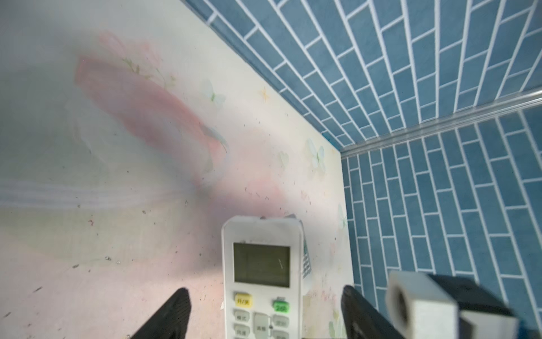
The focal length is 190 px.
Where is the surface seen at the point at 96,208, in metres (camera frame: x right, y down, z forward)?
(-0.154, 0.019, 0.175)

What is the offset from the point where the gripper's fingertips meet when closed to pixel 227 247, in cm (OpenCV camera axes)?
(-2.3, -1.3, 3.2)

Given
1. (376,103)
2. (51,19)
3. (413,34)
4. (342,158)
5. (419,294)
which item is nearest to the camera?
(419,294)

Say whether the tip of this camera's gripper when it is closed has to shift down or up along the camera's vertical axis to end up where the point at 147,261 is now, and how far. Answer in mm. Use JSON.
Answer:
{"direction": "down", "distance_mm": 23}

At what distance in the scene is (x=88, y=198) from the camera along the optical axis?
172 millimetres

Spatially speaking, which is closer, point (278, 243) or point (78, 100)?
point (278, 243)

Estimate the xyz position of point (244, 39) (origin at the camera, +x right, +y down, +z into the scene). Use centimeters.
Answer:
(-4.0, -27.3, 38.0)

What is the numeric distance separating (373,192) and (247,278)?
0.72 meters

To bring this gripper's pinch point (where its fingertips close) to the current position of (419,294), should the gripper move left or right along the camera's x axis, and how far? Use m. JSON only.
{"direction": "right", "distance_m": 0.088}

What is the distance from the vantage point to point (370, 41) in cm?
37.5

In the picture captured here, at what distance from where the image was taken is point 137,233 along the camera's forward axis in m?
0.20

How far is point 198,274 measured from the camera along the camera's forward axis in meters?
0.24

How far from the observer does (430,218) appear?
23.17 inches

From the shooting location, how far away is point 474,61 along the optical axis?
41.2 cm

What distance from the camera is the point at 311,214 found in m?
0.48

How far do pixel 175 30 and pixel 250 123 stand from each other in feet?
0.55

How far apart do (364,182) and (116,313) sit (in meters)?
0.78

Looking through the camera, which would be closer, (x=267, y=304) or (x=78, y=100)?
(x=267, y=304)

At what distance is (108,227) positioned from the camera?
0.18m

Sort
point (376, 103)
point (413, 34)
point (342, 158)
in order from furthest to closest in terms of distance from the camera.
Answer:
point (342, 158), point (376, 103), point (413, 34)

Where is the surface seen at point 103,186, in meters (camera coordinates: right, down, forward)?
(-0.153, 0.000, 0.182)

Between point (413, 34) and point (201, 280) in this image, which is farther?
point (413, 34)

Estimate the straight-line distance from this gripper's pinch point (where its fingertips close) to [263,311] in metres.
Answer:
0.04

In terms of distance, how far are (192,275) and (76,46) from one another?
0.822 feet

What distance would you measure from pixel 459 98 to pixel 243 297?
28.82 inches

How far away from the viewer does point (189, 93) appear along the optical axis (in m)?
0.27

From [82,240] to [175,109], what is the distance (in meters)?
0.17
